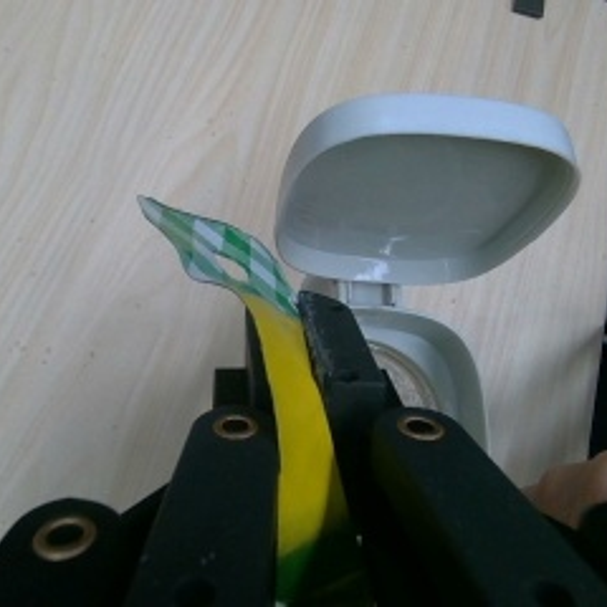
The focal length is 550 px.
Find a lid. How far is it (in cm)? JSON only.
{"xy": [428, 178], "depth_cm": 14.5}
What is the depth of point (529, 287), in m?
0.31
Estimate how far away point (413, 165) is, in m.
0.14
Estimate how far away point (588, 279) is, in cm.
31.5
